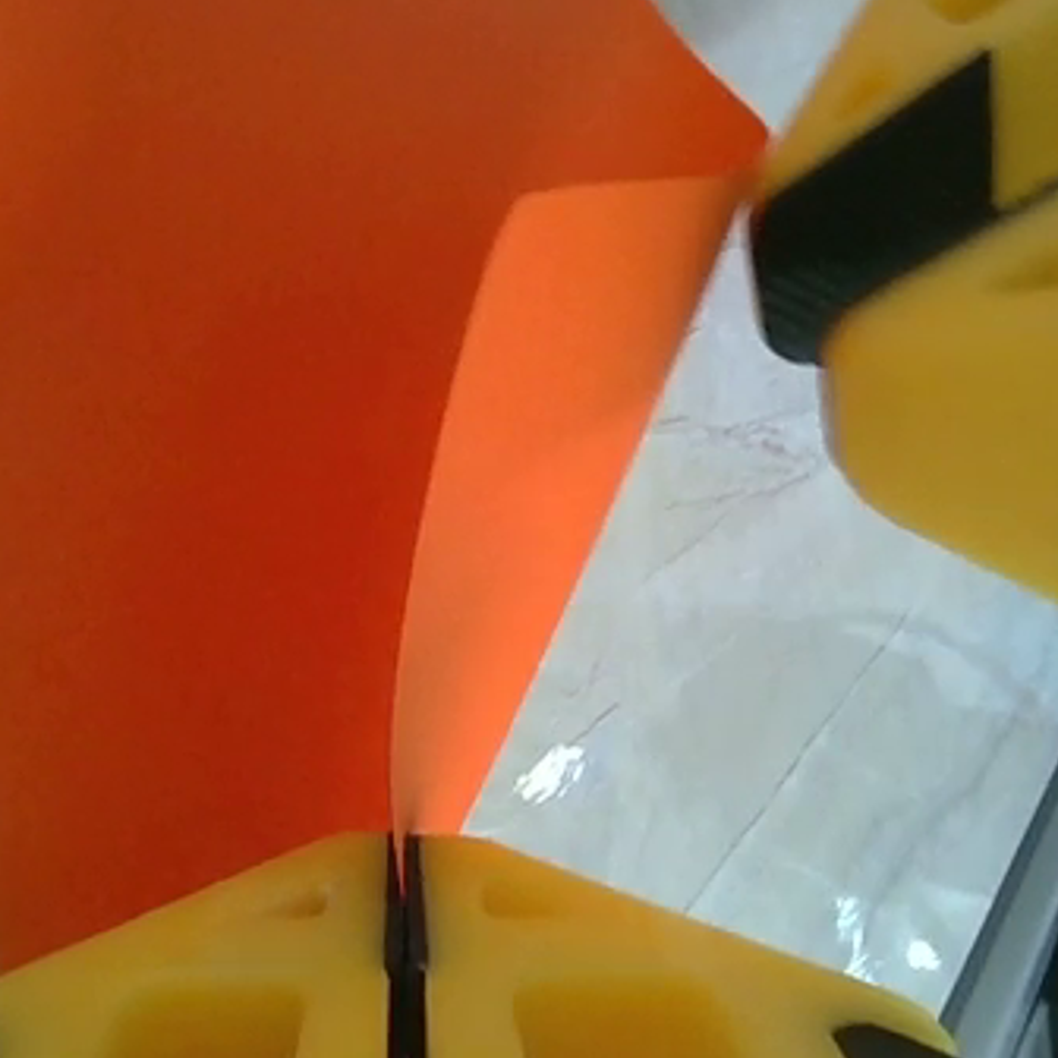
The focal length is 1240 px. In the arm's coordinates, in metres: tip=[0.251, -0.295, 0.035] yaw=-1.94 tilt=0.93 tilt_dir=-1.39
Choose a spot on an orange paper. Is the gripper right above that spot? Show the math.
Orange paper: pixel (262, 159)
Spot straight below the gripper: (200, 830)
Offset right in the image ≈ 0.009 m
Offset up in the image ≈ 0.060 m
Image right, in the arm's axes = (cos(yaw), sin(yaw)) = (cos(-1.94), sin(-1.94)) = (-0.361, -0.933)
Image up, in the arm's axes = (-sin(yaw), cos(yaw)) = (0.933, -0.361)
Move = offset right × image right + offset up × image up = 0.009 × (-0.361, -0.933) + 0.060 × (0.933, -0.361) = (0.053, -0.030) m
Goal = tip + move = (0.251, -0.295) + (0.053, -0.030) = (0.304, -0.325) m
Length of the move = √(0.053² + (-0.030)²) = 0.061 m
Lined up (within 0.02 m)? 0.061 ≥ 0.02, so no
